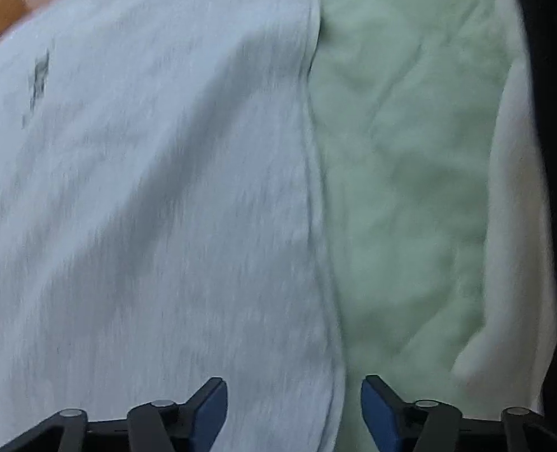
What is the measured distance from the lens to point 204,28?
0.243 m

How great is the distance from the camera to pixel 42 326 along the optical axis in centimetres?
20.3

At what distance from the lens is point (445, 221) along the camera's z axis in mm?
163

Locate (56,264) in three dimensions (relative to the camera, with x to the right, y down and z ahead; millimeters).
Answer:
(-127, 18, 213)

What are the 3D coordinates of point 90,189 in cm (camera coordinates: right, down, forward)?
(-10.9, -2.4, 22.4)

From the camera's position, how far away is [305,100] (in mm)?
203

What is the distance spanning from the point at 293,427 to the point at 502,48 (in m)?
0.208

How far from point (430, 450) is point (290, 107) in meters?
0.173

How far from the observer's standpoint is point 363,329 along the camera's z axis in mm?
158

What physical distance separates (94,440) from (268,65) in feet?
0.654

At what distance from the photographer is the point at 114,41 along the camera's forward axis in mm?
270

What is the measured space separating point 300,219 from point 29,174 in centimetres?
19.5

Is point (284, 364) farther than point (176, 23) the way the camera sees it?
No

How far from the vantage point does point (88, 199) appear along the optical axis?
222 mm

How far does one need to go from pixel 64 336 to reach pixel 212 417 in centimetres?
13.6

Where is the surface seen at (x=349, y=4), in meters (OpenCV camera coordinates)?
(0.040, -0.133, 0.217)

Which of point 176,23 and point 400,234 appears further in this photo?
point 176,23

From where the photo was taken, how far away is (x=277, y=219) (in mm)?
184

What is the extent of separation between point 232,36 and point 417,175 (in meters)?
0.141

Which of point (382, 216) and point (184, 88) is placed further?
point (184, 88)

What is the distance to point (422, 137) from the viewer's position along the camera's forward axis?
0.178 metres
